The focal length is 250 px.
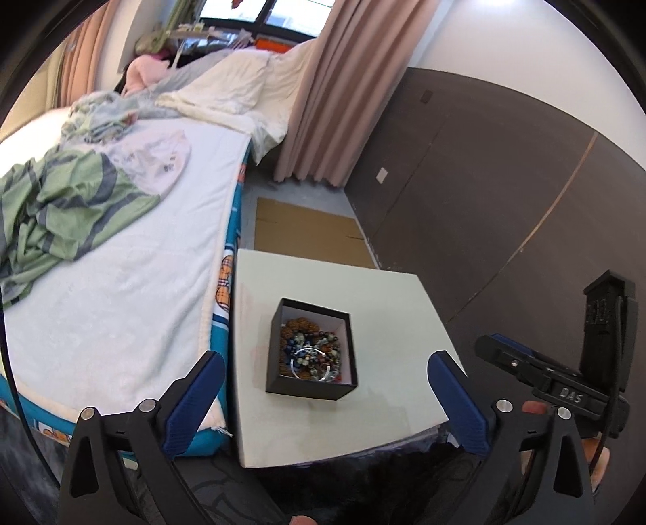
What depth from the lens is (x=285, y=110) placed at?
129.6 cm

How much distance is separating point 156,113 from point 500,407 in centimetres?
141.6

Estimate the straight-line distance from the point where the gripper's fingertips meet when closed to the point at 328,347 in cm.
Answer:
22.4

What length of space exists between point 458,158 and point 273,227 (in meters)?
0.998

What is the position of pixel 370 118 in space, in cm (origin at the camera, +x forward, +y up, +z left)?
(145.9, 113.5, -31.8)

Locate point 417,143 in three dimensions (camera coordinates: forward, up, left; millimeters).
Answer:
(1178, 774, -519)

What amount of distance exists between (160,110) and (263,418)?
1341 millimetres

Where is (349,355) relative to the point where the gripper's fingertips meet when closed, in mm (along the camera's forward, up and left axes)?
(195, -67, -33)

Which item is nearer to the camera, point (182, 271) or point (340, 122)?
point (182, 271)

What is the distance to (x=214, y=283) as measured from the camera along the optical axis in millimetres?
372

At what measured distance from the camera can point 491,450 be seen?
4.7 cm

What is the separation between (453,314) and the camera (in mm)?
887

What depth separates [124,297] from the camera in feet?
0.911

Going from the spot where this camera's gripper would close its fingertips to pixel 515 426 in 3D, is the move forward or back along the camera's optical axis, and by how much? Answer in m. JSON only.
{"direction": "back", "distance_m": 0.079}

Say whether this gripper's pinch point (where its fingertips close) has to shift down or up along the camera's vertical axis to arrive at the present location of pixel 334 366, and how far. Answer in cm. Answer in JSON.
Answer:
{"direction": "down", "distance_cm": 8.3}

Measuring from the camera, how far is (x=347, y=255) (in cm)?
136.9

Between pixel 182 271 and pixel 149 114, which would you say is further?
pixel 149 114

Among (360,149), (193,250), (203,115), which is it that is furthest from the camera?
(360,149)

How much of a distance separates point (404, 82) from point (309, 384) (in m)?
1.908

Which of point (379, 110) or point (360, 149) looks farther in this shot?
point (360, 149)

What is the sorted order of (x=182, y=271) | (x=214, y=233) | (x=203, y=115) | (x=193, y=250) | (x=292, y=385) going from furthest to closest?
(x=203, y=115) > (x=214, y=233) > (x=193, y=250) > (x=182, y=271) > (x=292, y=385)

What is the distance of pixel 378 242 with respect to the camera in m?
1.446

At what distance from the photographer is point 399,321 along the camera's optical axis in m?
0.480

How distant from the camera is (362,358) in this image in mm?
387

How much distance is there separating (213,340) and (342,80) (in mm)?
1639

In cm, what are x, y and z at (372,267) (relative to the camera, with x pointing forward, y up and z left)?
(137.6, 7.5, -26.2)

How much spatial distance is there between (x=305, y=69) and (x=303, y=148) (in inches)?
23.19
